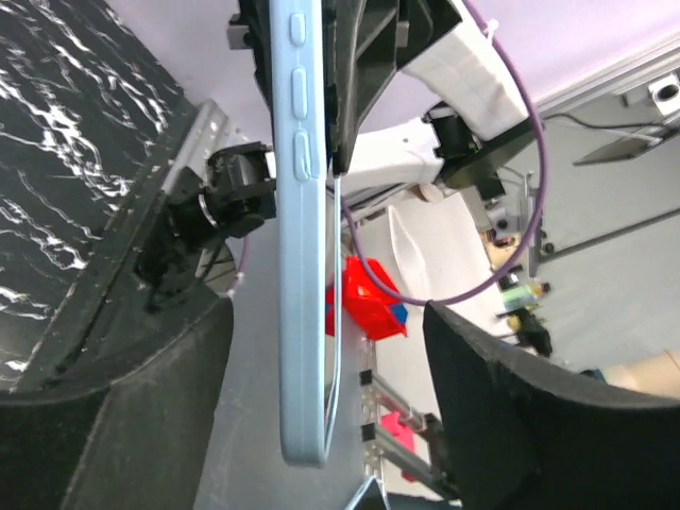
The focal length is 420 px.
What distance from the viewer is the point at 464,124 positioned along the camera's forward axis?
0.46 m

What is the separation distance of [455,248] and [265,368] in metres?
2.40

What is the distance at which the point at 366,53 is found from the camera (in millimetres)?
167

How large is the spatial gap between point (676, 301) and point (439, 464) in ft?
7.06

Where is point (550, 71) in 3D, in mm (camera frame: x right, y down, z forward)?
(353, -302, 665)

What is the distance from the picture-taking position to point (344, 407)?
2.335ft

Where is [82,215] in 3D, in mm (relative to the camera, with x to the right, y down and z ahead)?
(-246, -43, 405)

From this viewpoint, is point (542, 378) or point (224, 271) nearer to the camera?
point (542, 378)

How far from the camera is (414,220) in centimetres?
295.6

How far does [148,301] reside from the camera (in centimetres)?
43.7

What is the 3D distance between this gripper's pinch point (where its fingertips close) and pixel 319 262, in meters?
0.05

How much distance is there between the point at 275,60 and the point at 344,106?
3.0cm

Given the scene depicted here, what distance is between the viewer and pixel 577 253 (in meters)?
2.64

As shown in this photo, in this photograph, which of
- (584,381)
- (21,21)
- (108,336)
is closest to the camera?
(584,381)

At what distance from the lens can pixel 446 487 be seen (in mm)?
878

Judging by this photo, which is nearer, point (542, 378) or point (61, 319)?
point (542, 378)

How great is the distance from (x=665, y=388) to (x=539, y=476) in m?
2.31

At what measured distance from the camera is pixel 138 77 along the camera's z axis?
22.10 inches

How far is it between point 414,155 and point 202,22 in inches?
15.36

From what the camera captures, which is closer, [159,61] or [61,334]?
[61,334]

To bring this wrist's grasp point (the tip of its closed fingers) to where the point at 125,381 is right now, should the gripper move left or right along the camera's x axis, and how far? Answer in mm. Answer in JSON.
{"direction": "left", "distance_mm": 36}

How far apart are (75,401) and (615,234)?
10.241 feet

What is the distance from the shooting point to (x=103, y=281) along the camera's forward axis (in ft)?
1.31

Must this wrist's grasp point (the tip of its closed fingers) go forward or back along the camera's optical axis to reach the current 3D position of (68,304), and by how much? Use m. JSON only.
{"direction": "forward", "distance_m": 0.211}

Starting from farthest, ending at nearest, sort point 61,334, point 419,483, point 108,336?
1. point 419,483
2. point 108,336
3. point 61,334

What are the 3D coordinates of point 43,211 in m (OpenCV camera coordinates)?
(-0.261, -0.042, 0.371)

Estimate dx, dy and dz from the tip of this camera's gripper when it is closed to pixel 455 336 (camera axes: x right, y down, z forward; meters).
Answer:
(0.035, 0.003, -0.037)
